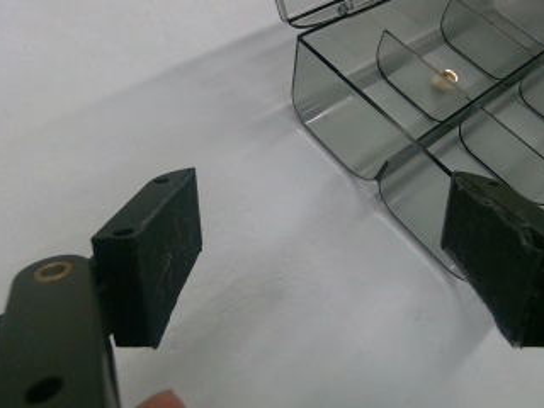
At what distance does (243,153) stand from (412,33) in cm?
13.8

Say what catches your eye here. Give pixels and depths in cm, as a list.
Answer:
- box [347, 128]: 15.5 cm

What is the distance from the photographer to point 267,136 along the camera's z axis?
7.10 inches

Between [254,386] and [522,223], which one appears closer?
[522,223]

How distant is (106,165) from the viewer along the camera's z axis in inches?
6.58

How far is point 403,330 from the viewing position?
0.460 ft

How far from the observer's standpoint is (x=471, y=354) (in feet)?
0.451

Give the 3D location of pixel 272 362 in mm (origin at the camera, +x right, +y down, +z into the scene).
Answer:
(1, 57, 133)

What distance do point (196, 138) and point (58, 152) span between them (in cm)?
5.9

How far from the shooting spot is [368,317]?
0.142 m

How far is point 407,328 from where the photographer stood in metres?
0.141

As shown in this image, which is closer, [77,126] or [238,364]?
[238,364]

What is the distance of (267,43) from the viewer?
8.33 inches

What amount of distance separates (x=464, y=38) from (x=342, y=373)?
0.216 metres

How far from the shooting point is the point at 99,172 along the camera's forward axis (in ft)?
0.543

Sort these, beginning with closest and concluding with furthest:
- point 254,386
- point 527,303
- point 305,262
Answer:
1. point 527,303
2. point 254,386
3. point 305,262

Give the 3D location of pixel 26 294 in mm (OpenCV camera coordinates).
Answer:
(-44, 16, 69)
